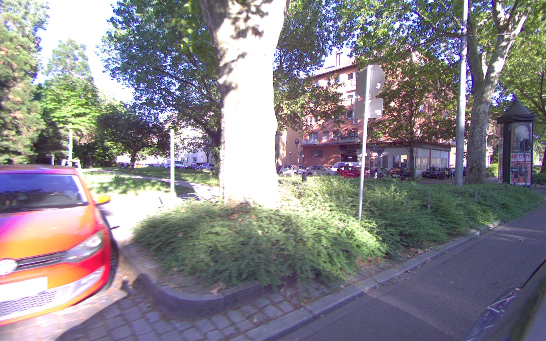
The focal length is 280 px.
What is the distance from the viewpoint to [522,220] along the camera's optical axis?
8.39m

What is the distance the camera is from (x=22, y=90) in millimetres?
28842

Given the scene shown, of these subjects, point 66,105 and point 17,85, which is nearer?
point 66,105

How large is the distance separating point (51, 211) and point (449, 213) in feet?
25.8

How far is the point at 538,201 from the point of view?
470 inches

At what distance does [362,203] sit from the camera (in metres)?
5.19

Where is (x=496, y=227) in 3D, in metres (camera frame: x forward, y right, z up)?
(7.36, 5.94, -1.51)

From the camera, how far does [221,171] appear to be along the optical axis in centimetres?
534

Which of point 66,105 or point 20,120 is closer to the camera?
point 66,105

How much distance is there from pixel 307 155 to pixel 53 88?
39.3 metres

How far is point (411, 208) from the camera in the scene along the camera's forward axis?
6.43 m

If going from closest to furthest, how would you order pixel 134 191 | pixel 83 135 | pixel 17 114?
pixel 134 191, pixel 17 114, pixel 83 135

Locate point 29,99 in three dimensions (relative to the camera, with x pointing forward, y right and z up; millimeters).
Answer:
(26896, -22830, 6220)

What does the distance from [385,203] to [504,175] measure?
604 inches

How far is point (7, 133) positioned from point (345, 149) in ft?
132

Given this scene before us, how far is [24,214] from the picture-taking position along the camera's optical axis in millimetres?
2914

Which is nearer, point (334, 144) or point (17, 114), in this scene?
point (17, 114)

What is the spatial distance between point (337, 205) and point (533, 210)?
9.60 metres

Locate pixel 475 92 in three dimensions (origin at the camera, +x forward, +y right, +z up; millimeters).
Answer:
(16085, 11757, 4122)

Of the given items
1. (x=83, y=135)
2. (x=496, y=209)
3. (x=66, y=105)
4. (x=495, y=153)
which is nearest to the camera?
(x=496, y=209)

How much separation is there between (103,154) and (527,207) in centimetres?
5595

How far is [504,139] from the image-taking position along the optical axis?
1644 cm

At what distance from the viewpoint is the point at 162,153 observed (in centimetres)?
3979
